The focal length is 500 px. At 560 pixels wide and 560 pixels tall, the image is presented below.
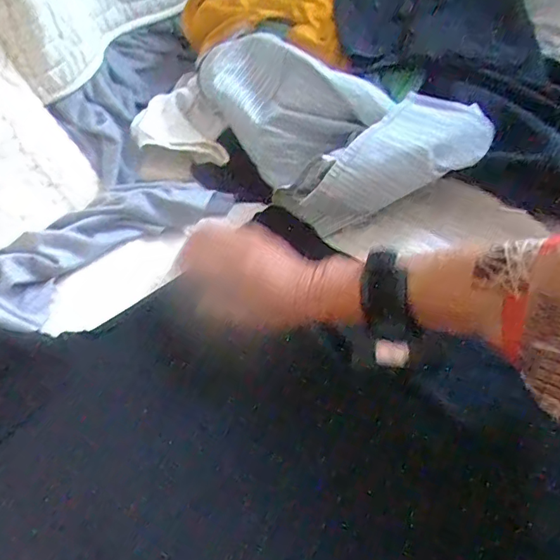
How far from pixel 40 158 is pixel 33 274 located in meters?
0.165

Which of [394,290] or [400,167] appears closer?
[394,290]

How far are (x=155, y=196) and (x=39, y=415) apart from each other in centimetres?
23.7

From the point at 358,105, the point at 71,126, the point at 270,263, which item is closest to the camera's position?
the point at 270,263

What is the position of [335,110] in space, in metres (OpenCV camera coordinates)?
(0.061, -0.187, 0.547)

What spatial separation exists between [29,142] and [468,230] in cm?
50.0

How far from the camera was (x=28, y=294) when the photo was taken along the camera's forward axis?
0.462 metres

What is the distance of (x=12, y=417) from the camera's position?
39.0 cm

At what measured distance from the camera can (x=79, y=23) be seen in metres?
0.596

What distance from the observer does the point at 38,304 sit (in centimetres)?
45.4

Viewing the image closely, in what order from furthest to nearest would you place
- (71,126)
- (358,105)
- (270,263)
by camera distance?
(71,126)
(358,105)
(270,263)

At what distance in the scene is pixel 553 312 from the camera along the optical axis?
0.315 metres

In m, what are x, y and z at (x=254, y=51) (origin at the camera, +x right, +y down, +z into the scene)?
(-0.029, -0.268, 0.581)

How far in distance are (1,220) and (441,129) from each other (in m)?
0.474

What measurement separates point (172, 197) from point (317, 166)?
0.508 feet

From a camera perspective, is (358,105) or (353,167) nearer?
(353,167)

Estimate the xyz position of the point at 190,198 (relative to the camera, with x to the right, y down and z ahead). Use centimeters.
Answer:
(-9.6, -8.7, 52.9)

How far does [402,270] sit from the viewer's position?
38.4 centimetres

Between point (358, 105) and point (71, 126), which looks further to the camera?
point (71, 126)

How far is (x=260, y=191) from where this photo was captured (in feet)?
1.934

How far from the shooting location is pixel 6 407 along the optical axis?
39.2cm

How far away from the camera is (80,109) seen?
23.60 inches

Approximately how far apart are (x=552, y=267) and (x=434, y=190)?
21.5cm
